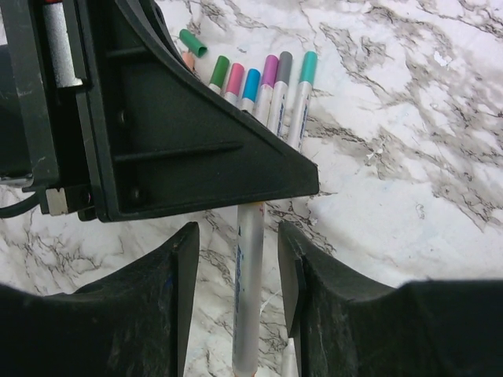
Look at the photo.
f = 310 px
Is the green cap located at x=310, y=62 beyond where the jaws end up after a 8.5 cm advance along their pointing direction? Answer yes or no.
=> Yes.
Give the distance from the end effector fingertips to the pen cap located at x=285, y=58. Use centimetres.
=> 19.7 cm.
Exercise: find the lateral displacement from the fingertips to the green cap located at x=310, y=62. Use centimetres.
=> 6.1 cm right.
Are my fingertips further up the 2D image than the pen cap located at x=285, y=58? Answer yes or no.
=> No.
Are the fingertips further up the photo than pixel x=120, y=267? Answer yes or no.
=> Yes.
